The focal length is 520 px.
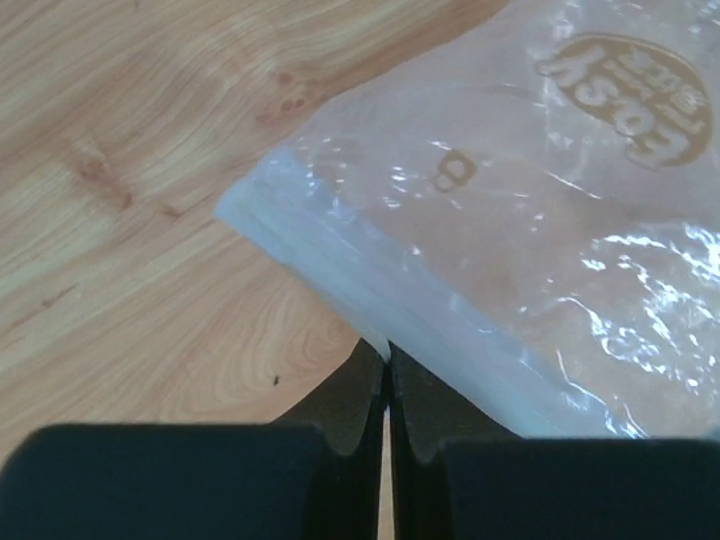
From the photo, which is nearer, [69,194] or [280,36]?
[280,36]

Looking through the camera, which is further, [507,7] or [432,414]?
[507,7]

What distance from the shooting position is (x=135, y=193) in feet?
0.76

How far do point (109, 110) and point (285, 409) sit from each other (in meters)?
0.16

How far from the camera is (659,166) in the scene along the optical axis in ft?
0.67

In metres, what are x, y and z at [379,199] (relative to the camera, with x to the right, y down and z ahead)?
(0.009, -0.030, 0.220)

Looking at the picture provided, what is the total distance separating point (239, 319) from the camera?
0.835 ft

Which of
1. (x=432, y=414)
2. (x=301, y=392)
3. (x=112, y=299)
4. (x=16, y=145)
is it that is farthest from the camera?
(x=301, y=392)

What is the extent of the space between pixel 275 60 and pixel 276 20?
1.5 cm

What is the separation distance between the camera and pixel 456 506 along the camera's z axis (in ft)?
0.10

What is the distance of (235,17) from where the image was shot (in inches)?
8.15

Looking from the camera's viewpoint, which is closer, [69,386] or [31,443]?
[31,443]

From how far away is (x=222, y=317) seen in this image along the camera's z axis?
0.833 feet

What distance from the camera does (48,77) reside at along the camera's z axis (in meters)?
0.21

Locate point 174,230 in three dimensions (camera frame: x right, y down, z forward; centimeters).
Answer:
(-8.3, -1.8, 23.8)

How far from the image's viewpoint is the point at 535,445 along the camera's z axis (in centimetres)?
3.3

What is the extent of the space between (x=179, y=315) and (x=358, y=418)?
195mm

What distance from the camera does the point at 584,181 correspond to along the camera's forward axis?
210mm

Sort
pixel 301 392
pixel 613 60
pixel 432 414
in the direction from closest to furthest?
1. pixel 432 414
2. pixel 613 60
3. pixel 301 392

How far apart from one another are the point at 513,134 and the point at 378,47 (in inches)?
2.62

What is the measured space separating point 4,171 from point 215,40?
108 mm

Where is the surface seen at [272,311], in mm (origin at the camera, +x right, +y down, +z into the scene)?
(-42, 20, 253)

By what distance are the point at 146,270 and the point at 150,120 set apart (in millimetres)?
68
